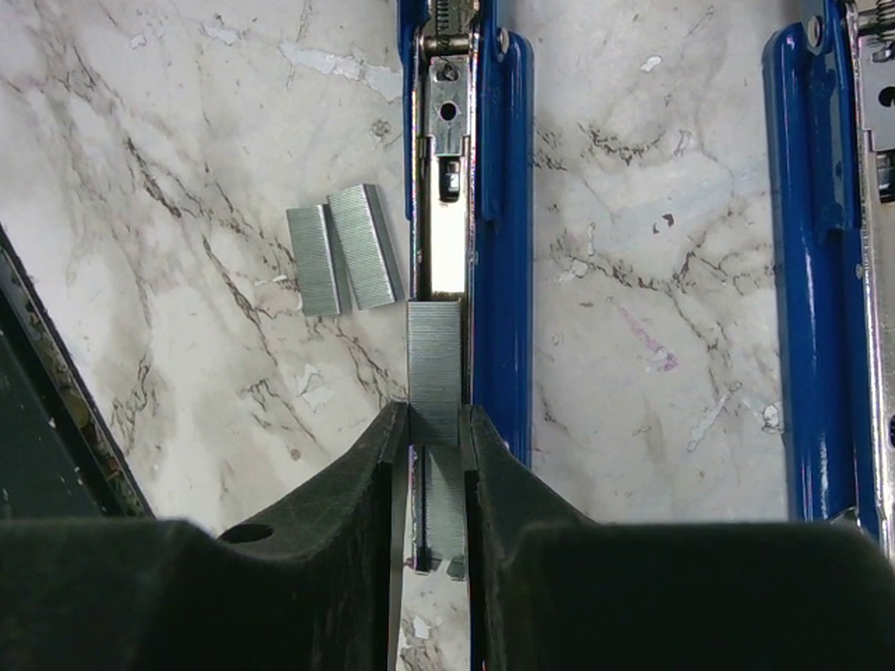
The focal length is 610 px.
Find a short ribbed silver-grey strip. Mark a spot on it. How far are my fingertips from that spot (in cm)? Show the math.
Where the fingertips would meet: at (439, 416), depth ≈ 14.9 cm
Short ribbed silver-grey strip: at (355, 208), depth ≈ 17.5 cm
Forward = object depth − fingertip depth = 17.5 − 14.9 = 2.6 cm
Right of the fingertips ≈ -2.5 cm
Down from the fingertips ≈ -5.6 cm
Total distance = √(forward² + right² + down²) = √(2.6² + (-2.5)² + (-5.6)²) = 6.7 cm
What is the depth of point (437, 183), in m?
0.148
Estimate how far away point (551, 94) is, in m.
0.161
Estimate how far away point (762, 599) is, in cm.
3.1
